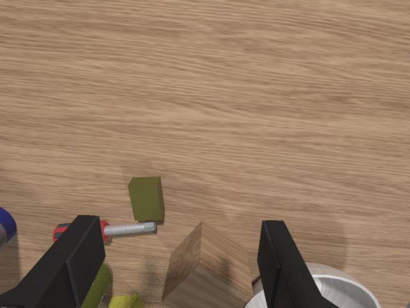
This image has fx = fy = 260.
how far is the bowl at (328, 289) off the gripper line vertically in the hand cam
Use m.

Shift 0.19 meters down to line up.

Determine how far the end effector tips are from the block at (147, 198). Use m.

Approximately 0.15 meters.

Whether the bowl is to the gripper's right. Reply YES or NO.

YES

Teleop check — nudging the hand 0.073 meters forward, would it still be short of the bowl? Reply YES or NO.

YES

